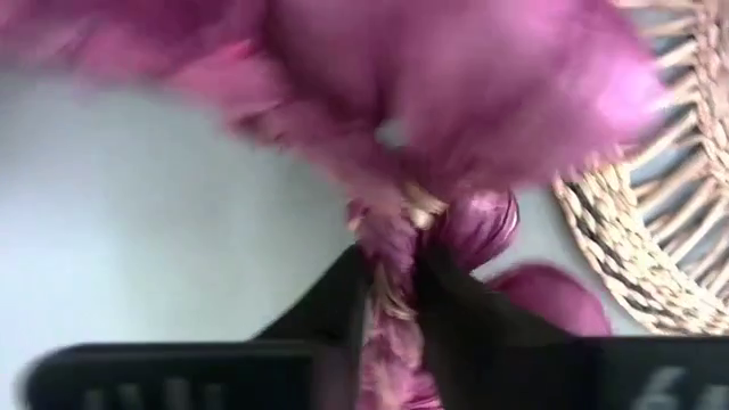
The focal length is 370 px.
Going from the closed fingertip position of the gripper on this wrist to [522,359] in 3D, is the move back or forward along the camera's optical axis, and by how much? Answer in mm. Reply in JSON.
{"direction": "back", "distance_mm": 58}

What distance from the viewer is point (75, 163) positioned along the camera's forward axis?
124 millimetres

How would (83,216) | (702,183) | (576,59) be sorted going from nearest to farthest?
1. (576,59)
2. (83,216)
3. (702,183)

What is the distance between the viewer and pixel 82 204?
128mm

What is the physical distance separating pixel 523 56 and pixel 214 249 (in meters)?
0.121

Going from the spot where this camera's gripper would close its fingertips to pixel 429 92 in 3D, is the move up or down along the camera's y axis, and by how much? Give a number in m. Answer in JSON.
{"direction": "up", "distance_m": 0.050}

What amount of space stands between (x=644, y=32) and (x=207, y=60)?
6.12 inches

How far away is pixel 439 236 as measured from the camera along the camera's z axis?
4.37 inches

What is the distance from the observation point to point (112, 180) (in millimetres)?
128

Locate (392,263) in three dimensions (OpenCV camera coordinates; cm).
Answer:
(0.8, 1.6, 10.0)

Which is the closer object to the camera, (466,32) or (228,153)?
(466,32)

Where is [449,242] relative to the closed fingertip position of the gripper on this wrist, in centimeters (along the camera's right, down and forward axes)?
(1.6, -0.7, 0.3)

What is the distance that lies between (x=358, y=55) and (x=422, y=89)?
0.023m

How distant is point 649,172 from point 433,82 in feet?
0.376

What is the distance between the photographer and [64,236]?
13.0 centimetres

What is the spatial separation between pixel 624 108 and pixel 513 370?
3.58 inches

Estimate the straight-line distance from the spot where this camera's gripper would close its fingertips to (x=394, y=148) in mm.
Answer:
35

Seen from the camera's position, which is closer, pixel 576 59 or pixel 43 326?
pixel 576 59

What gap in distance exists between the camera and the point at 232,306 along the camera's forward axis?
5.81 inches

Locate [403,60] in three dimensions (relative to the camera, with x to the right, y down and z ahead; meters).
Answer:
(0.012, -0.041, 0.108)

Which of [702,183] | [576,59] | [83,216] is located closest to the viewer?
[576,59]

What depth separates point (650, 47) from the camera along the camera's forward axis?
5.49 inches

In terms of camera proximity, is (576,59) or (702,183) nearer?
(576,59)

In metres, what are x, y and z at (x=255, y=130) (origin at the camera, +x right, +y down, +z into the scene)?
(-0.035, -0.024, 0.121)

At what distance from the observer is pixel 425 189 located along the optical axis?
4.12 inches

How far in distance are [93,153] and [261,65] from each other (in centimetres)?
6.6

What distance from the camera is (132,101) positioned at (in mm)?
121
